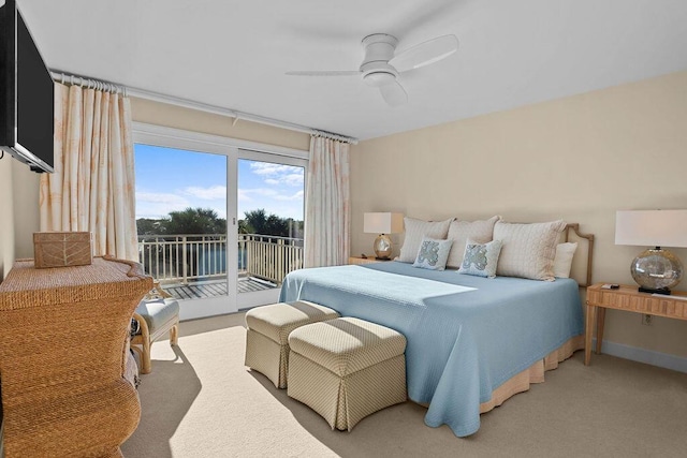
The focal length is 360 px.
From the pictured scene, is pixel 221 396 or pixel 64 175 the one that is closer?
pixel 221 396

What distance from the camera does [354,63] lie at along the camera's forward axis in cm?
278

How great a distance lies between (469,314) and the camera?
2021mm

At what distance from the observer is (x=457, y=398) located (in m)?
1.95

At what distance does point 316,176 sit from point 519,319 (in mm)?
3273

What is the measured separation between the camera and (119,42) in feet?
8.20

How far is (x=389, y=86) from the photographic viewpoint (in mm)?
2641

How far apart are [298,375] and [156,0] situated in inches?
91.5

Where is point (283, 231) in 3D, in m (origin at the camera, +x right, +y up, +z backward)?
(-0.81, -0.03, -4.93)

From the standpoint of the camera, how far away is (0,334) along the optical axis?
1.12m

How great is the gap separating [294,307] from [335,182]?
8.99ft

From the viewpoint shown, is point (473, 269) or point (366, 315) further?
point (473, 269)

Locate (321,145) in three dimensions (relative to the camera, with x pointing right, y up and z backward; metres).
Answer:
(-0.30, 1.15, -4.98)

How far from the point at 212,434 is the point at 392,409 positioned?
1.03m

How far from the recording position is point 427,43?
83.4 inches

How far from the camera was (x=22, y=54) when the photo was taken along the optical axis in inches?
49.9

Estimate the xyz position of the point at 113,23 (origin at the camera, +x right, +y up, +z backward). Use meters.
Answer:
(-1.42, 1.27, -2.25)

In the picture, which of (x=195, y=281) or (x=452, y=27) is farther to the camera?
(x=195, y=281)

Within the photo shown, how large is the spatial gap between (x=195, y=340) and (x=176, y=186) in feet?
5.54

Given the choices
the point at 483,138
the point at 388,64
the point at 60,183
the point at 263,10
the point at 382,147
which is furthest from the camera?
the point at 382,147

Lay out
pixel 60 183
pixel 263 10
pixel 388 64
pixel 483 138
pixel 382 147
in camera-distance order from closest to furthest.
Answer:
pixel 263 10 < pixel 388 64 < pixel 60 183 < pixel 483 138 < pixel 382 147

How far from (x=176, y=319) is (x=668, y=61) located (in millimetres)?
4309

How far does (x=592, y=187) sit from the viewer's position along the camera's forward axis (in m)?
3.27
